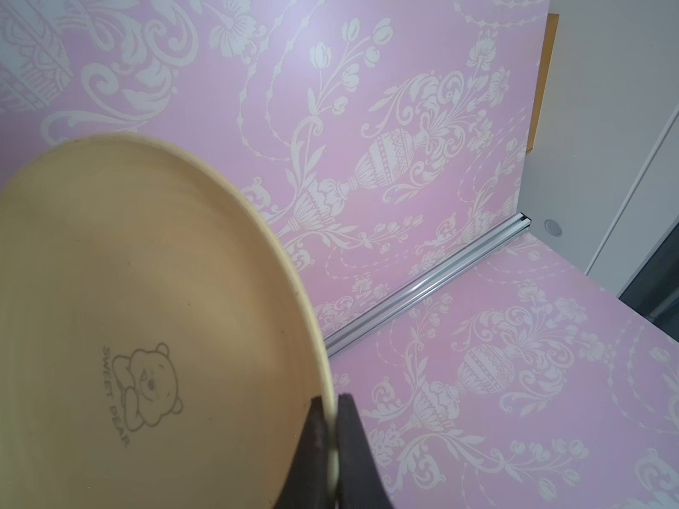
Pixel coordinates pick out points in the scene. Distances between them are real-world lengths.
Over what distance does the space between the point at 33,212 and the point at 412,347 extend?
602 millimetres

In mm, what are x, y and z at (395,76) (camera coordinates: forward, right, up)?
(344, 67, 200)

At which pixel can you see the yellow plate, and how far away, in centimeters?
(118,309), 12.7 centimeters

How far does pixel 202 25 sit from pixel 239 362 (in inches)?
10.48

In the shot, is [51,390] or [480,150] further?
[480,150]

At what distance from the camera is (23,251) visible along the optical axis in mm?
125

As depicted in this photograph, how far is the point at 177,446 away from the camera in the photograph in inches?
4.75

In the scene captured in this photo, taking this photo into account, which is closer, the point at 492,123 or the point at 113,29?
the point at 113,29

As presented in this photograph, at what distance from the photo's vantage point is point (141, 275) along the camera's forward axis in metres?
0.12

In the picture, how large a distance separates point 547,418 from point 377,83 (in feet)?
1.81

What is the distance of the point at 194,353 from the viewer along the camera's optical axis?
0.394 feet

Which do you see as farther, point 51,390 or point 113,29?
point 113,29

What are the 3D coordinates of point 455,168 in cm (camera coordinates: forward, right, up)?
(48.9, 19.5, 13.6)

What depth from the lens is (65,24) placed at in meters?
0.20

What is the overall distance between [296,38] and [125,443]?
318 millimetres

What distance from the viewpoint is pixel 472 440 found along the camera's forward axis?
50.2 centimetres

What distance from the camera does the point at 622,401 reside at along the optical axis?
0.47 m

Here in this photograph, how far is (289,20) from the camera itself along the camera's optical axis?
0.26 m
